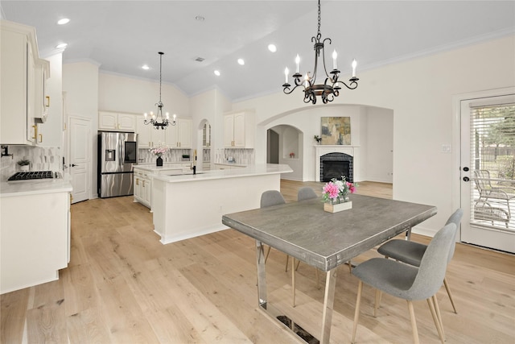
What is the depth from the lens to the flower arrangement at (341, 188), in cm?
225.0
